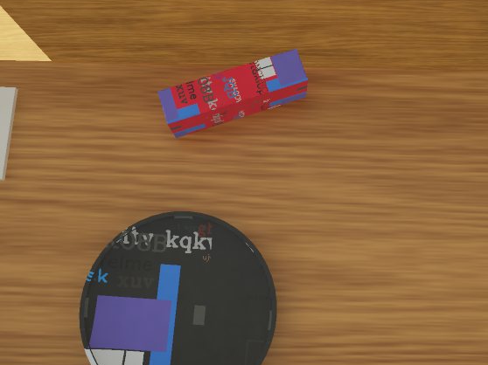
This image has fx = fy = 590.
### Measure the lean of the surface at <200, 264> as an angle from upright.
90 deg.

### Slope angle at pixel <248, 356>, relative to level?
26 deg.

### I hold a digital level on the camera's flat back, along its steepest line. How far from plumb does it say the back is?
78 deg.

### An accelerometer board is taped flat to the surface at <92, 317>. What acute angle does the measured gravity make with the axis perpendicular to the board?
31 deg.

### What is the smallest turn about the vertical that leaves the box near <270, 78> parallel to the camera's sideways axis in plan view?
18 deg.

